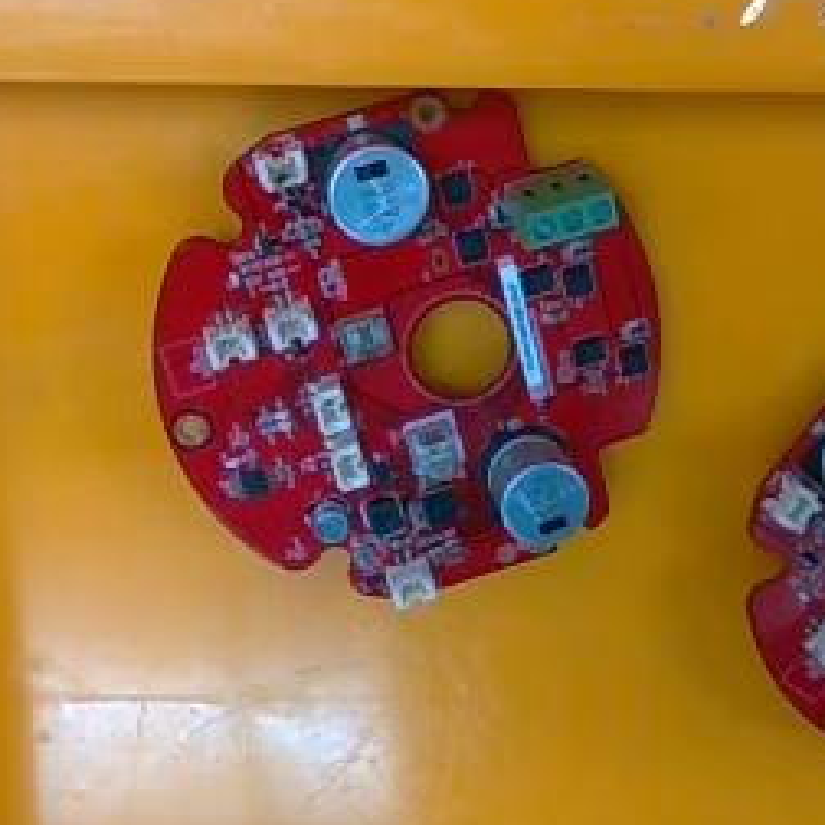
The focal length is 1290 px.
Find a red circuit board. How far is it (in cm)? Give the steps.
Position in the image: (260, 446)
Edges: (168, 427), (647, 267)
Apparent size = sqrt((647 - 168)**2 + (427 - 267)**2) = 505 px
Real size ~ 9.0 cm
Distance from the camera = focal length * real size / apparent size = 1290 * 9.0 / 505 = 23.0 cm
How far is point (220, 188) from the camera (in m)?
0.23
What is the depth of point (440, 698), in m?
0.27
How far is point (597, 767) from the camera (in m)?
0.28
